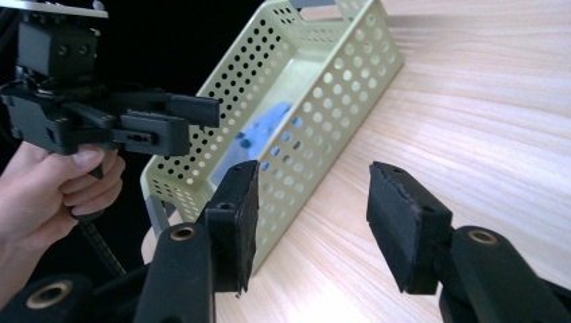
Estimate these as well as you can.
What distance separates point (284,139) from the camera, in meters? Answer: 0.247 meters
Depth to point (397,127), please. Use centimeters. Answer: 26.0 centimeters
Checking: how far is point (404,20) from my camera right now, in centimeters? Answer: 32.0 centimeters
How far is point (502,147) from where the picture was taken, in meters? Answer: 0.197 meters
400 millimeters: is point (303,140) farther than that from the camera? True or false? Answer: false
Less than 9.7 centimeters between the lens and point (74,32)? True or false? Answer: false
